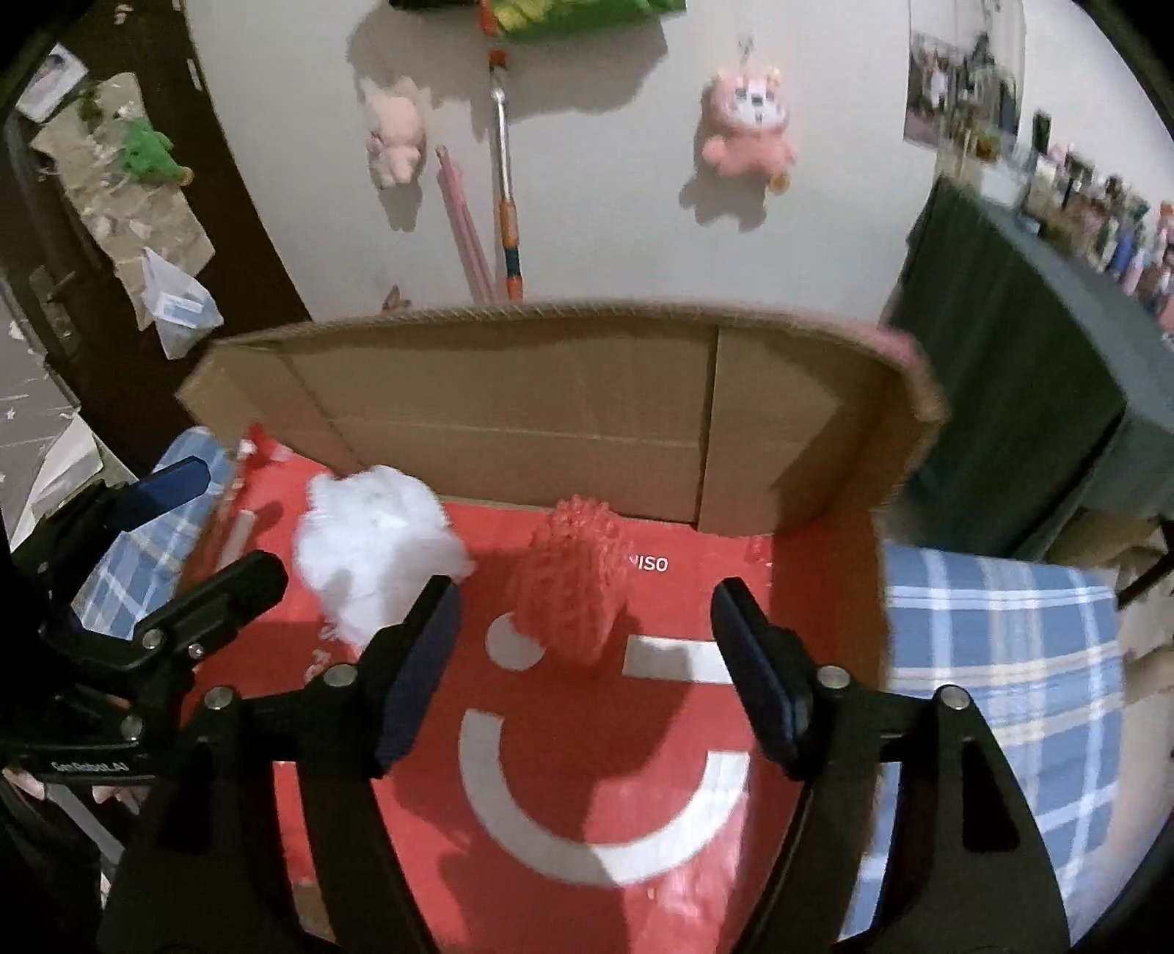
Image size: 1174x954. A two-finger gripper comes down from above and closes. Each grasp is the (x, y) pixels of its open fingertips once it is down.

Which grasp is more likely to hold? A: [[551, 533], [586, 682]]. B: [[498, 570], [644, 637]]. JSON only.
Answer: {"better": "B", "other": "slips"}

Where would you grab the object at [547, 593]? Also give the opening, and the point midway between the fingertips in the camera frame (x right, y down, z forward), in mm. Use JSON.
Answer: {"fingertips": [[493, 571], [658, 589]], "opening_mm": 81, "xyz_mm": [-5, 53, 210]}

